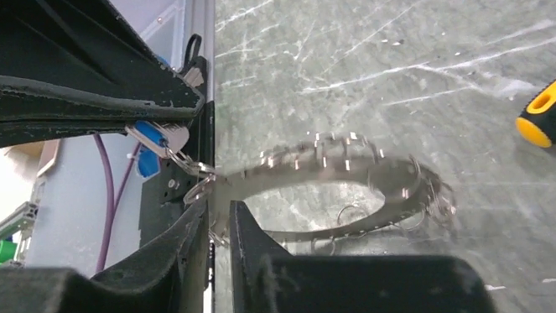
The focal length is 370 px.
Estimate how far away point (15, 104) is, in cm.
10.7
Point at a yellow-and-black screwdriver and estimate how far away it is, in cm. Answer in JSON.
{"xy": [549, 122], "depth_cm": 18.3}
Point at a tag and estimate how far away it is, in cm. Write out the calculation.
Location: (157, 137)
Edges: (134, 137), (186, 143)
Span in the image = √((186 - 134)² + (143 - 137)²) = 52 px
Actual span ≈ 2.0 cm
Distance = focal length × actual span / span in the image = 370 × 2.0 / 52 = 14.2 cm
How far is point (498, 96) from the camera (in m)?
0.228
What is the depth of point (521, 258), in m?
0.192
